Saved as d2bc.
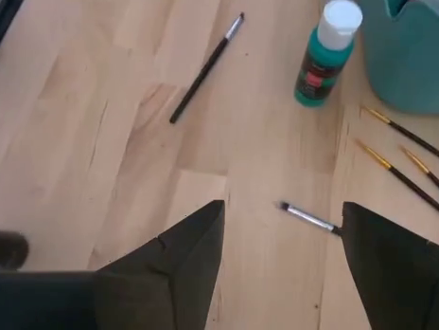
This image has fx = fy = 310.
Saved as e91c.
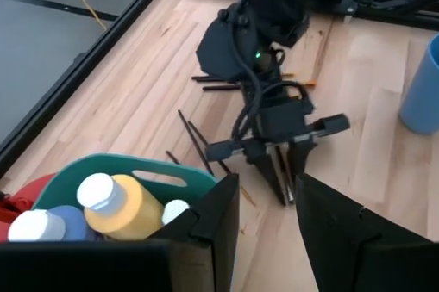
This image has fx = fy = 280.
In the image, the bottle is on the left.
